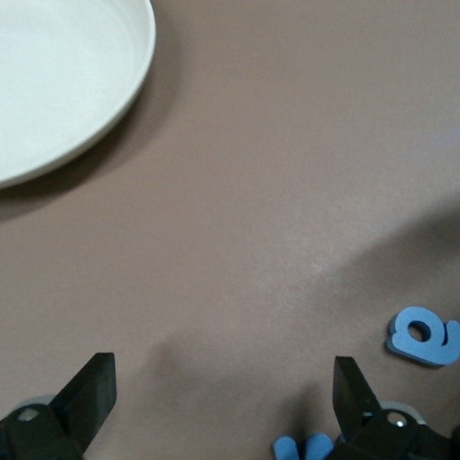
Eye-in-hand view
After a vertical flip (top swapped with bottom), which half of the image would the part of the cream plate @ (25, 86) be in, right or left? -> left
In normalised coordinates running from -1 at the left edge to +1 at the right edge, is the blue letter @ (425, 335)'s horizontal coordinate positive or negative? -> positive
